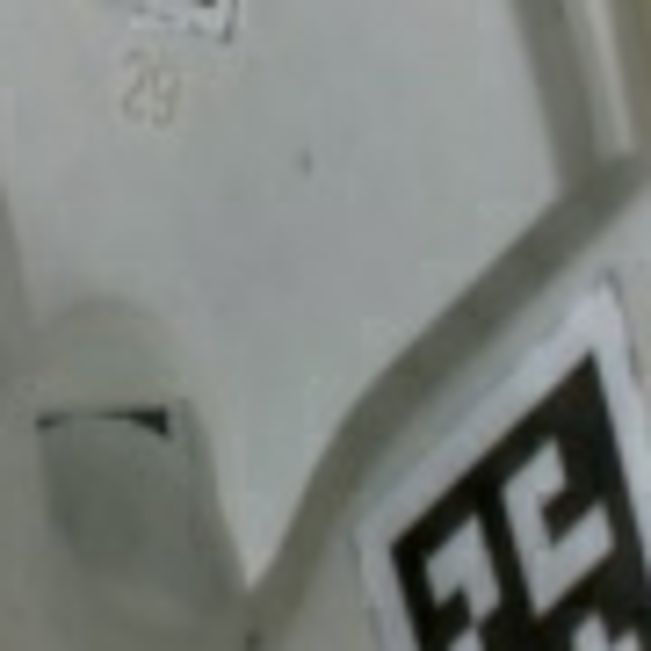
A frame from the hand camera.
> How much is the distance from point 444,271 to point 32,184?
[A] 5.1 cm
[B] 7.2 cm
[B]
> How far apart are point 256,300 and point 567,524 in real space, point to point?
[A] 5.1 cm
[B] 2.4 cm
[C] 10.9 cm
[C]
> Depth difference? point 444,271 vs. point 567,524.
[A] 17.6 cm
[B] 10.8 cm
[B]
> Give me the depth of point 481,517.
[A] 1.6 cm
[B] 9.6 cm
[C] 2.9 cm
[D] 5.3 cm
[B]
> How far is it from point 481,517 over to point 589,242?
1.6 cm
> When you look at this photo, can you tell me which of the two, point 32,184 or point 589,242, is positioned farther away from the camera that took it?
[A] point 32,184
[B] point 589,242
[A]
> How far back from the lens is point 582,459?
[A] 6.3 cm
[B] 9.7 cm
[B]
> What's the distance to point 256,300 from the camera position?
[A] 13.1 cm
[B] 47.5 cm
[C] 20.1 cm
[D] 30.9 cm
[C]
